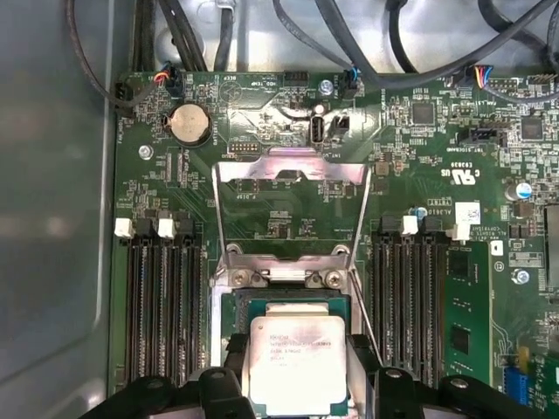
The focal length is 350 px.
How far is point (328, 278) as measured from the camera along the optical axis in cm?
17.0

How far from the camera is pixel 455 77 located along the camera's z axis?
0.598 ft

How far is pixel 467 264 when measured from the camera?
155mm

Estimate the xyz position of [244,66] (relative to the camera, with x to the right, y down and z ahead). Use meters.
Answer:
(-0.019, -0.085, 0.199)

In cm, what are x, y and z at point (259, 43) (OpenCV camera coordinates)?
(-1.0, -9.9, 20.0)

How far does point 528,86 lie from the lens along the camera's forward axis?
184mm

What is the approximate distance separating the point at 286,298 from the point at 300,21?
157 millimetres

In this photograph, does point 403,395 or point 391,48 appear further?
point 391,48

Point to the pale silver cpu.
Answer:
(296, 358)

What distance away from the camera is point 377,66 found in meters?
0.198

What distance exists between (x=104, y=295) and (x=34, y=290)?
0.158ft

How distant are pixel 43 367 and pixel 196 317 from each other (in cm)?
6.6

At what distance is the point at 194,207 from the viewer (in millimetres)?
180

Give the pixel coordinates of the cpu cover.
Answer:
(293, 165)

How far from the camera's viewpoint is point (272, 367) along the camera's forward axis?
15.4 centimetres

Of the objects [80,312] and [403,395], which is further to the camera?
[80,312]

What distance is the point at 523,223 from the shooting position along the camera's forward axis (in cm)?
17.9

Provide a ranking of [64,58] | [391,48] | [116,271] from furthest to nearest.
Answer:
1. [391,48]
2. [116,271]
3. [64,58]

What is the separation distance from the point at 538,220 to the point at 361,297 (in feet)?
0.334
